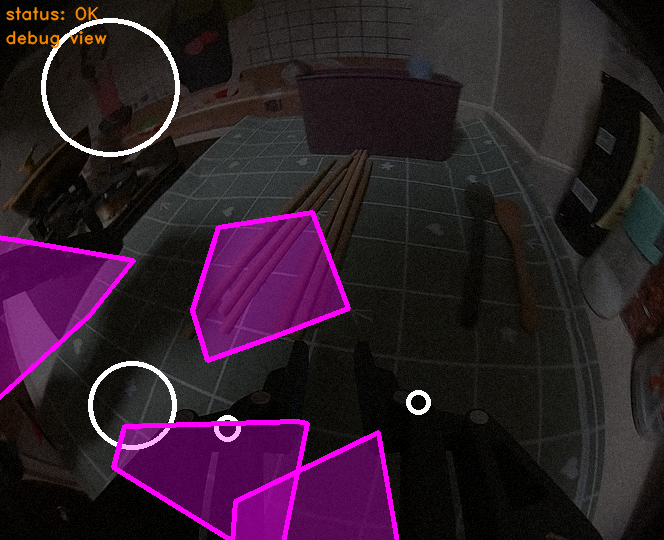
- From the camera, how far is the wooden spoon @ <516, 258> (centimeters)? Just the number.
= 16.7
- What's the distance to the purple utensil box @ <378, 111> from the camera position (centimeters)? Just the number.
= 23.6
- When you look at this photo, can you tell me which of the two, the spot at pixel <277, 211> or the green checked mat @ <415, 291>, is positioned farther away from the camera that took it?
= spot at pixel <277, 211>
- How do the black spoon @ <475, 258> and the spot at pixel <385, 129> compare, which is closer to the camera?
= black spoon @ <475, 258>
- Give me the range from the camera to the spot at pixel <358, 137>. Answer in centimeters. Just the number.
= 26.9
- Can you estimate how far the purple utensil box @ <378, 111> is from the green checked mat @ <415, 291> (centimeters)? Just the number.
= 20.9
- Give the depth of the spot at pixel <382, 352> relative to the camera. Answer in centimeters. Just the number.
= 14.1
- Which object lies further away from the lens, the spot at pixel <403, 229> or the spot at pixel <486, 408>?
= spot at pixel <403, 229>
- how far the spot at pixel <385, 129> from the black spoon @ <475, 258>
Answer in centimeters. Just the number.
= 18.2
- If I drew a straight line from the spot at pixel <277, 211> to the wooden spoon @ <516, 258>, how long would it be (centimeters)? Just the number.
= 21.4
